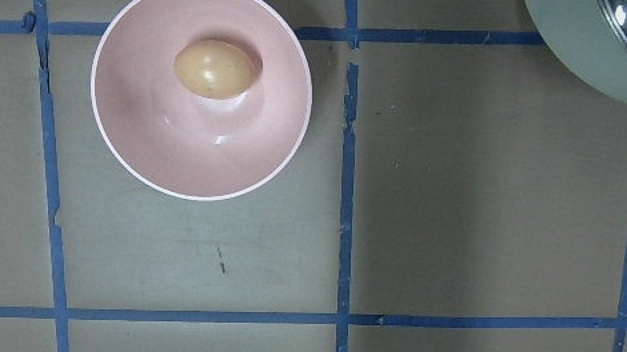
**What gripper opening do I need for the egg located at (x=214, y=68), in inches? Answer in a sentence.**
A gripper closing on the egg located at (x=214, y=68) needs an opening of about 1.7 in.

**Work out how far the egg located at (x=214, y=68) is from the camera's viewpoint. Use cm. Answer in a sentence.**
The camera is separated from the egg located at (x=214, y=68) by 44.8 cm.

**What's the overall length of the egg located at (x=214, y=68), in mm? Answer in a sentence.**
Along its longest axis, the egg located at (x=214, y=68) measures 61 mm.

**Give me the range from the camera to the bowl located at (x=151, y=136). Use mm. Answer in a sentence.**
Relative to the camera, the bowl located at (x=151, y=136) sits at a depth of 467 mm.

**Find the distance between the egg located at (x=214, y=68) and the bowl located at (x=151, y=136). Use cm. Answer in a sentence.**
The actual distance between the egg located at (x=214, y=68) and the bowl located at (x=151, y=136) is close to 7.3 cm.

